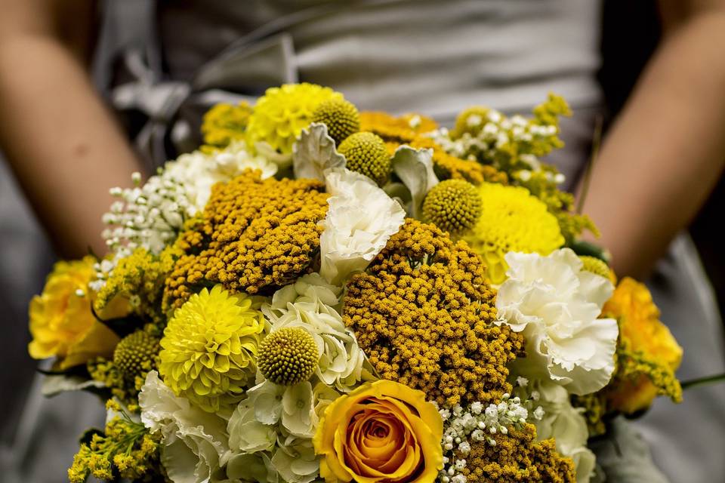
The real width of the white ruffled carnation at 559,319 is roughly 7.7 cm.
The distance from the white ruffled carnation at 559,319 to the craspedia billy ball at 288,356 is 14.0 cm.
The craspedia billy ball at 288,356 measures 2.8 cm across.
